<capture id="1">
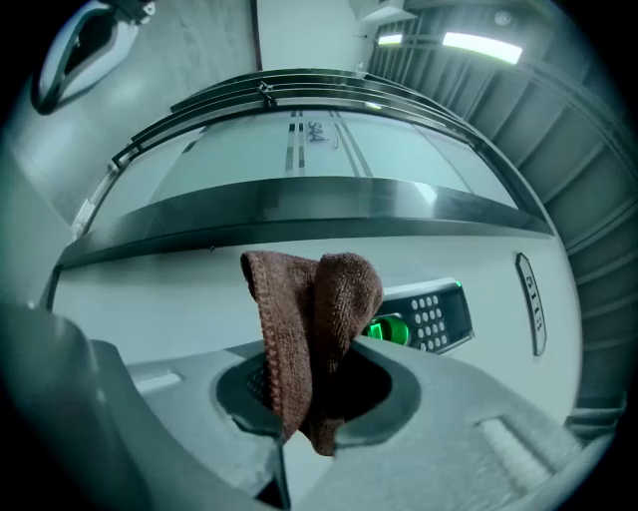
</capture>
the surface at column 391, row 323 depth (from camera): 11.5 centimetres
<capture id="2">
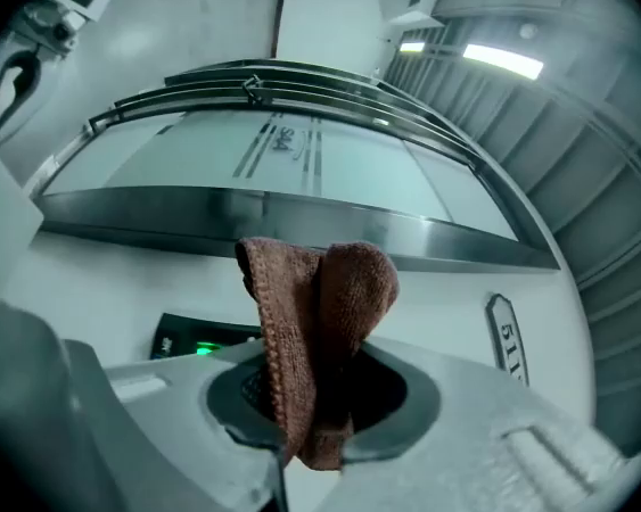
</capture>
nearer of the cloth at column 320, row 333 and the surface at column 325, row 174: the cloth at column 320, row 333
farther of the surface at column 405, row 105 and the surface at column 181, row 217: the surface at column 405, row 105
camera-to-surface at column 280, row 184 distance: 37.4 centimetres
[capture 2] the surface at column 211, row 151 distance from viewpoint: 41.2 centimetres
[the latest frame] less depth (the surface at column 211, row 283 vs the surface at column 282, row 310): the surface at column 282, row 310
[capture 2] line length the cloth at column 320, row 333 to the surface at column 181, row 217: 21.1 centimetres
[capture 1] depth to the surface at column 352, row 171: 34.7 centimetres
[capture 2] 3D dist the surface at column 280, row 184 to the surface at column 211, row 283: 27.9 centimetres
